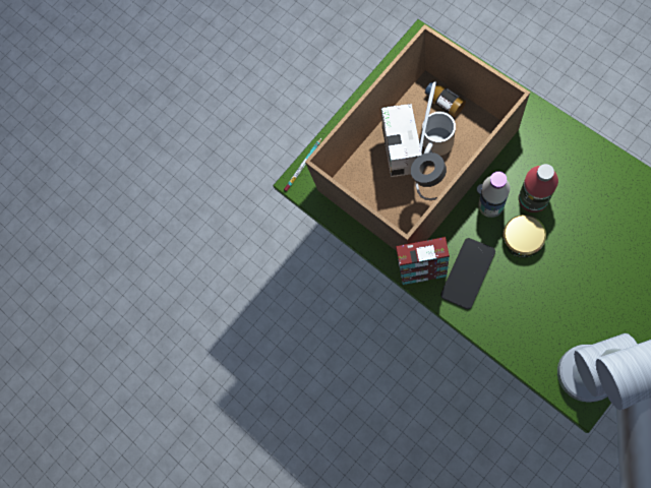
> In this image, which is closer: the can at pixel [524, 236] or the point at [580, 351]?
The point at [580, 351]
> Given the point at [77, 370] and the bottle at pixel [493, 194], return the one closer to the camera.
The bottle at pixel [493, 194]
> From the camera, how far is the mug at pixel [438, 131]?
Approx. 149 cm
